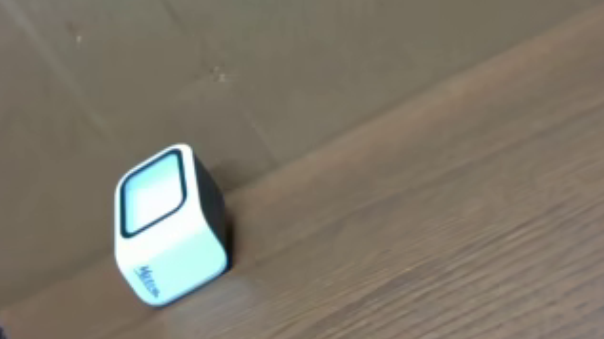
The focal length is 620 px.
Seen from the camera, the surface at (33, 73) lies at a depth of 65 cm.
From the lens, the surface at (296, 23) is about 60 cm away.
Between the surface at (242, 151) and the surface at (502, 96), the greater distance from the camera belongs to the surface at (242, 151).
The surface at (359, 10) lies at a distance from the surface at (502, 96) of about 16 cm.
